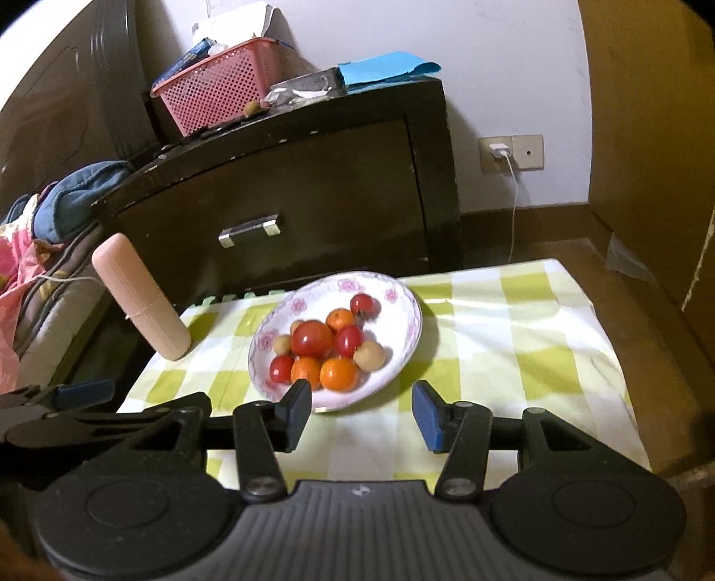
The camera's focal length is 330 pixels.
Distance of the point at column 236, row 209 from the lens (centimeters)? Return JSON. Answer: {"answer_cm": 41.0}
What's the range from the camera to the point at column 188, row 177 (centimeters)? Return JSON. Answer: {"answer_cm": 37.6}
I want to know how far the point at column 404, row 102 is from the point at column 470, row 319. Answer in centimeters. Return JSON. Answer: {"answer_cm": 24.3}
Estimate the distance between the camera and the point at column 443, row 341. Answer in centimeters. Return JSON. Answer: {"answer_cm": 32.1}
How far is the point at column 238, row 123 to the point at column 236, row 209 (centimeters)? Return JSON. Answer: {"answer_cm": 11.8}
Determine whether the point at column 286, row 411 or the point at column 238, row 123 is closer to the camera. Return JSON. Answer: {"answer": "point at column 286, row 411"}
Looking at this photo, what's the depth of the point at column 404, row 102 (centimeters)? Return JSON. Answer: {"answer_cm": 30.9}
